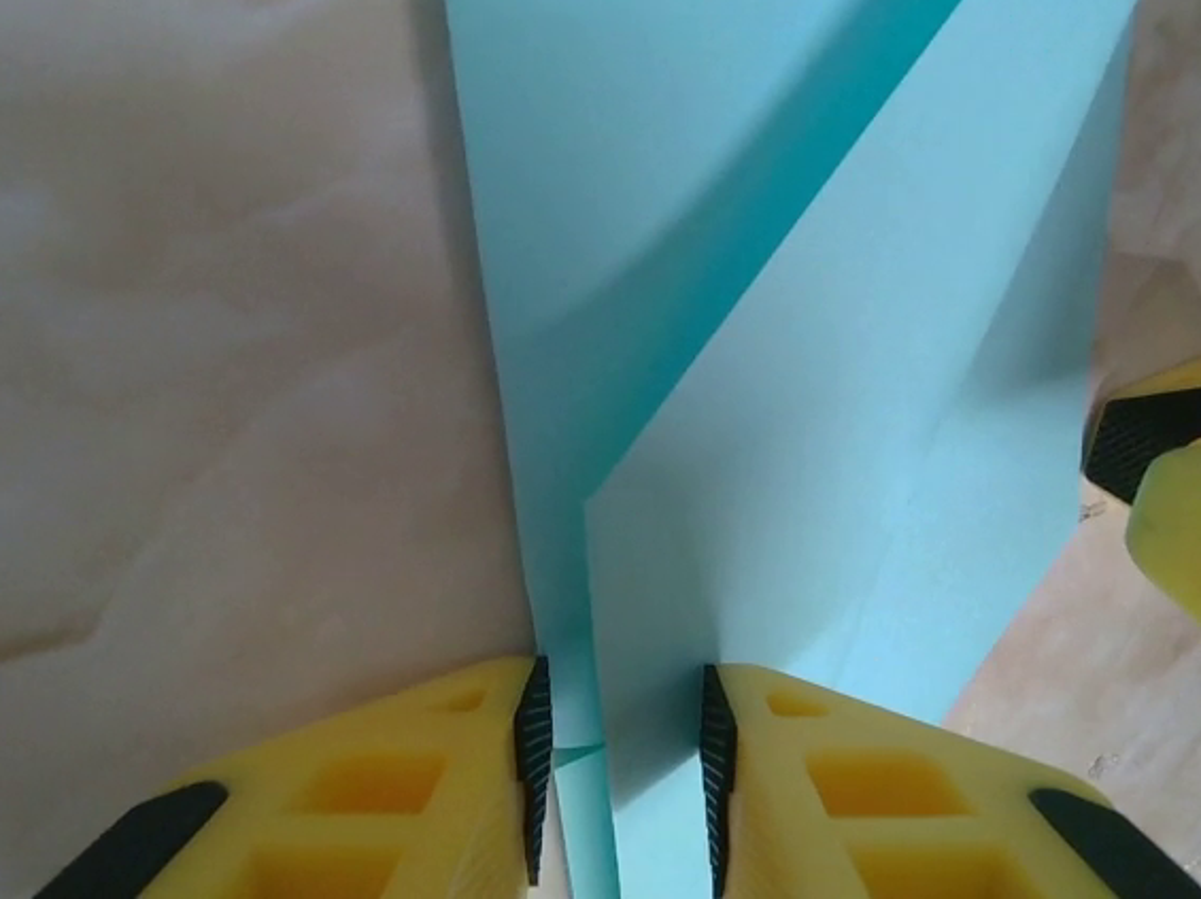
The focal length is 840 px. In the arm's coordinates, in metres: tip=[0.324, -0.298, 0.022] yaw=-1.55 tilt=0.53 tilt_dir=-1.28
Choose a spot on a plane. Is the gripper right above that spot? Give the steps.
Plane: at (806, 304)
Spot straight below the gripper: (615, 686)
Error right in the picture ≈ 0.026 m
Error up in the picture ≈ 0.041 m
Picture right, in the arm's axes = (cos(yaw), sin(yaw)) = (cos(-1.55), sin(-1.55)) = (0.021, -1.000)
Picture up, in the arm's axes = (-sin(yaw), cos(yaw)) = (1.000, 0.021)
Move = error right * picture right + error up * picture up = 0.026 * (0.021, -1.000) + 0.041 * (1.000, 0.021) = (0.042, -0.025) m
Target = tip + move = (0.324, -0.298) + (0.042, -0.025) = (0.366, -0.323) m
Distance to move = sqrt(0.042^2 + (-0.025)^2) = 0.049 m
Lined up (within 0.02 m)? 0.049 >= 0.02, so no
